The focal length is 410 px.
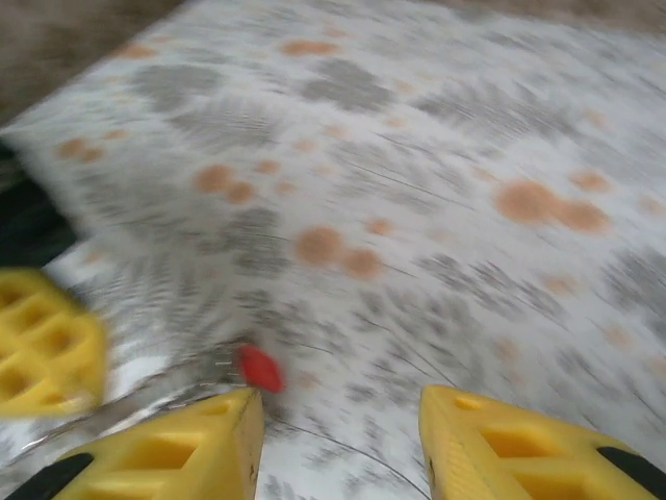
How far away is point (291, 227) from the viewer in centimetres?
35.5

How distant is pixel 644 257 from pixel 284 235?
0.271 metres

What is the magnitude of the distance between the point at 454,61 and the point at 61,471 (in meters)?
0.495

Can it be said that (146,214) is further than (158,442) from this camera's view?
Yes

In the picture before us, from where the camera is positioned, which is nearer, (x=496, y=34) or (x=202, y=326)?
(x=202, y=326)

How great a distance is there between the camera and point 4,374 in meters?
0.141

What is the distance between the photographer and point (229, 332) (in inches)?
12.02

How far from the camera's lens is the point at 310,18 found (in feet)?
1.875

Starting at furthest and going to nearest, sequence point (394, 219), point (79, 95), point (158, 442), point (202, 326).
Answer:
1. point (79, 95)
2. point (394, 219)
3. point (202, 326)
4. point (158, 442)

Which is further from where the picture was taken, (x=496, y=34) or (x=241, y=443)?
(x=496, y=34)

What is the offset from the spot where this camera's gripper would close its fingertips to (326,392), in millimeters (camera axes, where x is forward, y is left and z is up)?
(175, 8, -58)

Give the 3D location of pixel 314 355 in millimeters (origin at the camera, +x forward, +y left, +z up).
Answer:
(284, 15, -74)

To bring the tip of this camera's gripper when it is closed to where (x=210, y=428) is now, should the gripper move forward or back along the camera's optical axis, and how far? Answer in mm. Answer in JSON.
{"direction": "back", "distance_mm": 23}

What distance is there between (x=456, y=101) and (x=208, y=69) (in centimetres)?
33.0

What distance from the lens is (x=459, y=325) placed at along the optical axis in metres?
0.279

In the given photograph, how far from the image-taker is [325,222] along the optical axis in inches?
13.84

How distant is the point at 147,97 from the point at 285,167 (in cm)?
25.9

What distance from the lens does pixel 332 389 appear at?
0.269m

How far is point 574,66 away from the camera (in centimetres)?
41.5

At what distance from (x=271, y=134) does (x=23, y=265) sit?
309 mm

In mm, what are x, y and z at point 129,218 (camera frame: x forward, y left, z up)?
(397, 203, 31)

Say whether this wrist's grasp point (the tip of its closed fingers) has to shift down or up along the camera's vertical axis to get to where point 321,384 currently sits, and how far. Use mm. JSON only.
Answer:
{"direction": "down", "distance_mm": 55}

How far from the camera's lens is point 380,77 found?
461 millimetres

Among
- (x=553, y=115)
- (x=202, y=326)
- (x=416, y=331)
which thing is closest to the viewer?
(x=416, y=331)

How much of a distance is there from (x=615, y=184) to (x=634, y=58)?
181 mm

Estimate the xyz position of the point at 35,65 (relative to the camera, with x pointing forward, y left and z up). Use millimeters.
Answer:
(612, 457, 281)

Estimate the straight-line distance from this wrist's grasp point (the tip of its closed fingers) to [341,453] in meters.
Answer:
0.175
